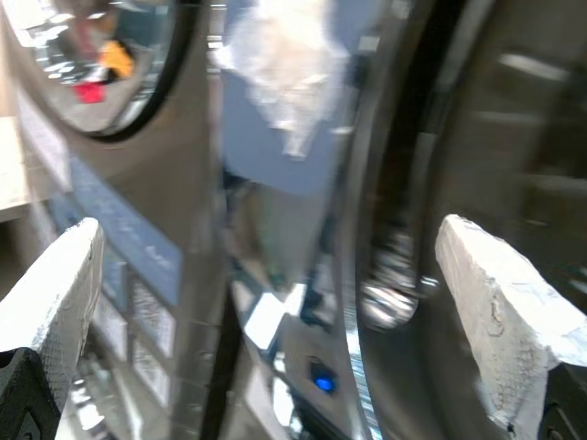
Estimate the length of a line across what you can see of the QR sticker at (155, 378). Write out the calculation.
Actual size ≈ 9.5 cm
Edges: (134, 351), (168, 395)
Size in the image = √((168 − 134)² + (395 − 351)²) = 56 px
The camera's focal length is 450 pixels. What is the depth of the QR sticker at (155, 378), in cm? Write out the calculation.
Distance = focal length × actual size ÷ size in the image = 450 × 9.5 ÷ 56 = 76.3 cm
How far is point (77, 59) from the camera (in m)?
0.548
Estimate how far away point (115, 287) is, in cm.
70.2
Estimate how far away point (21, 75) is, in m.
0.699
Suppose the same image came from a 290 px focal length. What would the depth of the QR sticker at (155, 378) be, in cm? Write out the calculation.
Distance = focal length × actual size ÷ size in the image = 290 × 9.5 ÷ 56 = 49.2 cm
